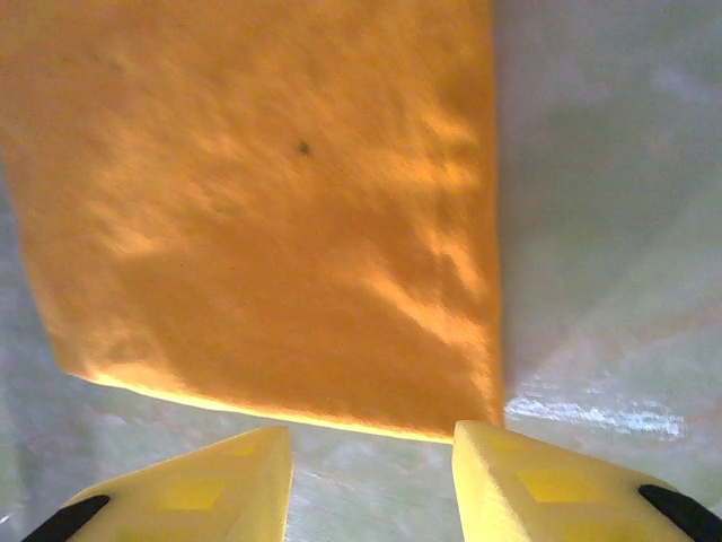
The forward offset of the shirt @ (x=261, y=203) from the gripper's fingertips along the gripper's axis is 7.9 cm.
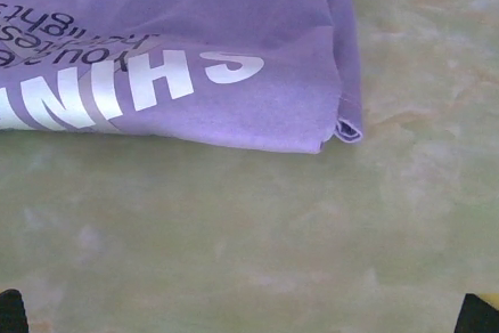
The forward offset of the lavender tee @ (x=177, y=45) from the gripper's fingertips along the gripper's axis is 14.5 cm.
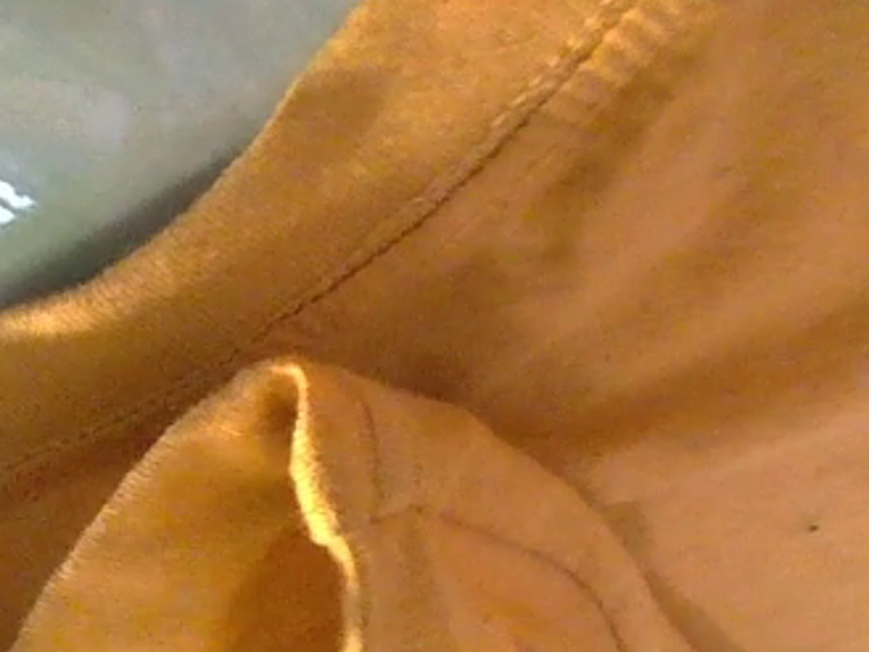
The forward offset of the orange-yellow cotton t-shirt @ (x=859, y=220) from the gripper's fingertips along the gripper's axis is 6.3 cm.
